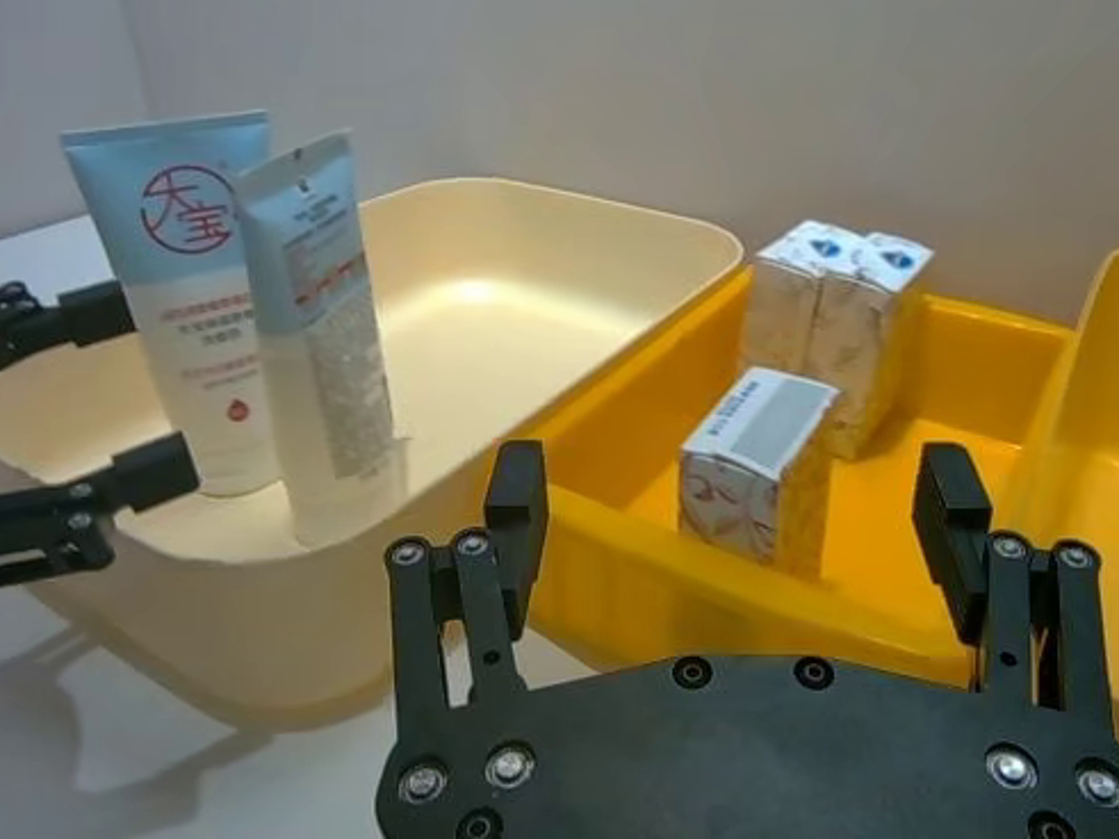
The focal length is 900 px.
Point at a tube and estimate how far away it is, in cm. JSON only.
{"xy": [156, 183], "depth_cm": 37.2}
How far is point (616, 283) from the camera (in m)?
0.588
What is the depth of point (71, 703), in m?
0.320
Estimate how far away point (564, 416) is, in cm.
36.2
